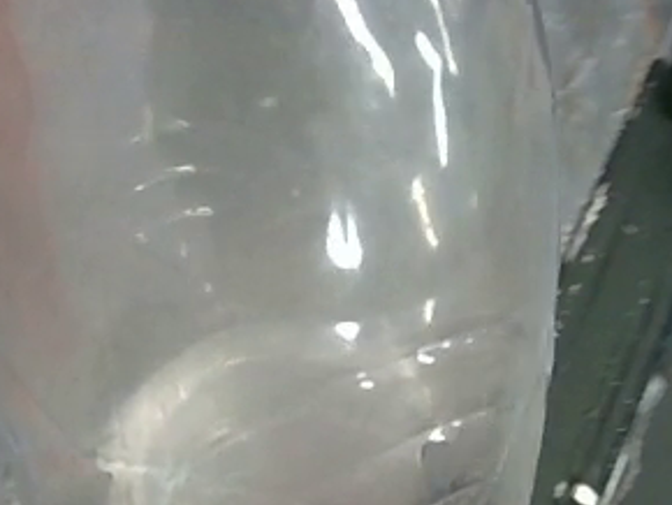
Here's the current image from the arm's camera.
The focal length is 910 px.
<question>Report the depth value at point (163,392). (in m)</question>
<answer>0.069</answer>
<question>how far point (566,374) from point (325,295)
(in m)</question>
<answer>0.353</answer>
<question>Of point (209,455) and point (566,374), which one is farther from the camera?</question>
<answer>point (566,374)</answer>
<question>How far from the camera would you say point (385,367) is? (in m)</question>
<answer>0.071</answer>
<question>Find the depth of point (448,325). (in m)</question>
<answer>0.074</answer>
